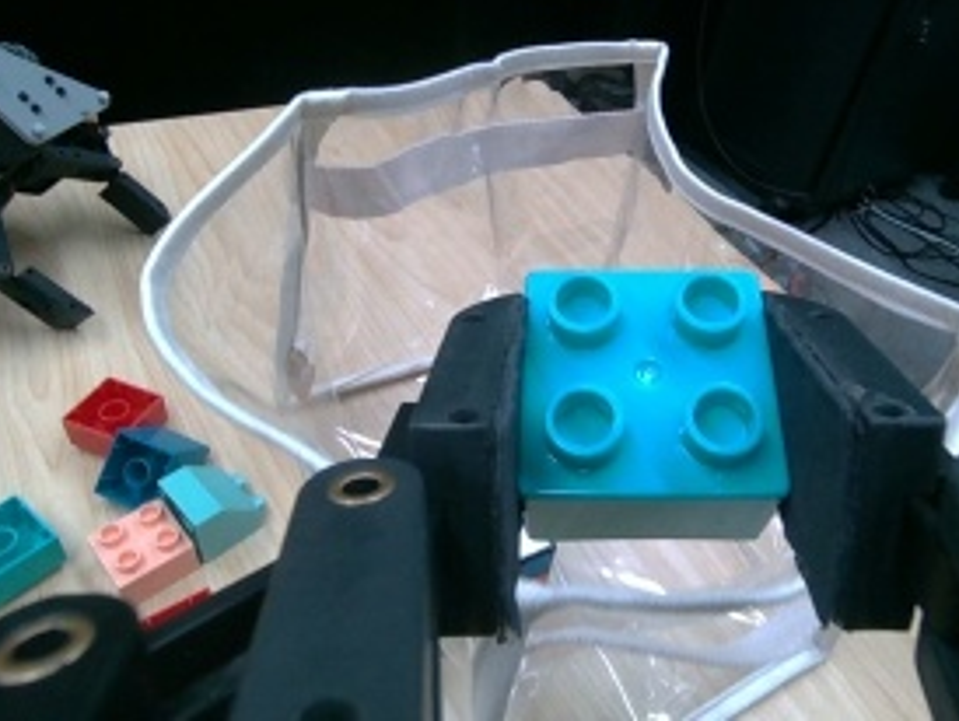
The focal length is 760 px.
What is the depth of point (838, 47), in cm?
154.8
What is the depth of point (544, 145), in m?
0.38
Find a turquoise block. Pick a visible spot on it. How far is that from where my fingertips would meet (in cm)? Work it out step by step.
Where the fingertips would meet: pixel (639, 346), depth ≈ 11.2 cm
Turquoise block: pixel (649, 425), depth ≈ 9.4 cm
Ahead = object depth − fingertip depth = 9.4 − 11.2 = -1.8 cm
Right of the fingertips ≈ 0.0 cm
Down from the fingertips ≈ 0.9 cm
Straight-line distance = √(ahead² + right² + down²) = √((-1.8)² + 0.0² + 0.9²) = 2.0 cm
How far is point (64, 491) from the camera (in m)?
0.36
